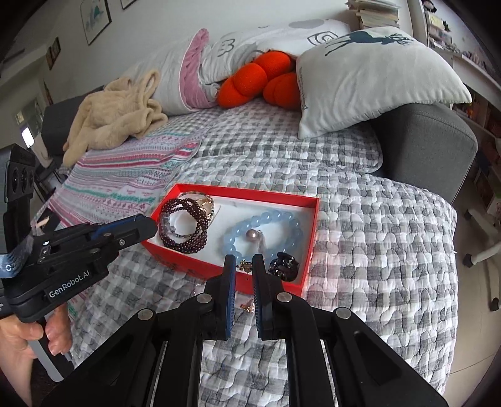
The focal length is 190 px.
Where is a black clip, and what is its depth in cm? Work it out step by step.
Position in the image: (283, 267)
Edge pixels: (272, 259), (297, 274)
Size in the image = √((297 − 272)² + (274 − 259)²) = 29 px
Actual size ≈ 2.4 cm
Depth = focal length × actual size / size in the image = 190 × 2.4 / 29 = 15.7 cm
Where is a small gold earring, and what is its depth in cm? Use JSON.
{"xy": [245, 266], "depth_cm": 15.7}
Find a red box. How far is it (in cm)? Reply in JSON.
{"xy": [308, 250], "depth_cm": 15.3}
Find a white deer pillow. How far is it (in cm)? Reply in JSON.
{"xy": [372, 72], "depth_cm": 21.4}
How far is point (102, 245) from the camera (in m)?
0.11
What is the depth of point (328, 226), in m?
0.22
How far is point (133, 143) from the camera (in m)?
0.67
